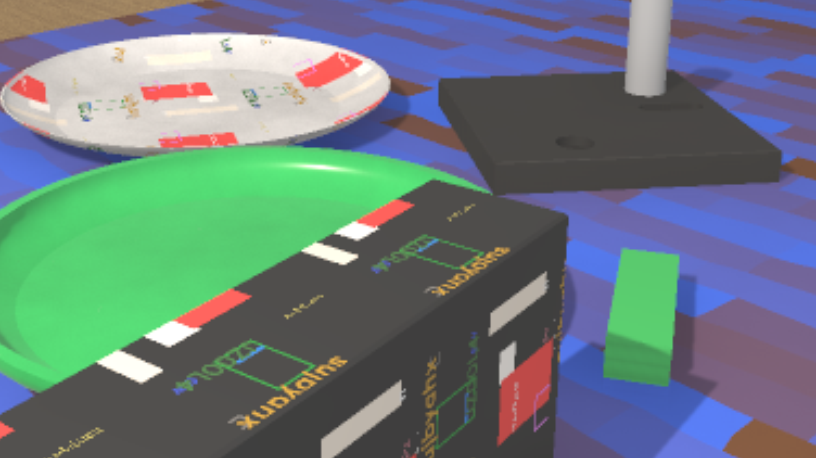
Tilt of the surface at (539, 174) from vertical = 0 degrees
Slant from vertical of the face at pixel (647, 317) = 90 degrees
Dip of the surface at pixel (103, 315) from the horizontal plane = 0 degrees
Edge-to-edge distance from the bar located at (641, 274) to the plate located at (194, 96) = 0.154 m
